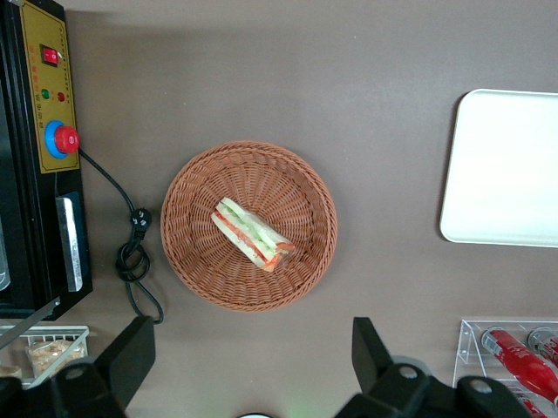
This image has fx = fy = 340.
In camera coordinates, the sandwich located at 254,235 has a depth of 517 mm.
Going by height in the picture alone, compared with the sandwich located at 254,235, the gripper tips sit lower.
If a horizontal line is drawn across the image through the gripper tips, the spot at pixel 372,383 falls below it.
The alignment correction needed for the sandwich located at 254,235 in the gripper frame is 27 mm left and 40 mm down.
